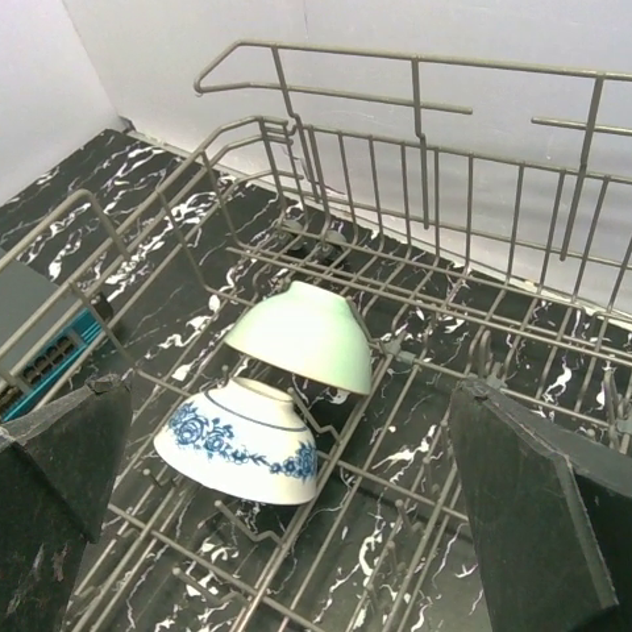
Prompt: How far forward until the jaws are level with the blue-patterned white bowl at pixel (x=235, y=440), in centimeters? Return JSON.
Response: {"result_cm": 8.9}

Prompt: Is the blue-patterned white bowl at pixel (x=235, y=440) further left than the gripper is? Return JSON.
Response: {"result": true}

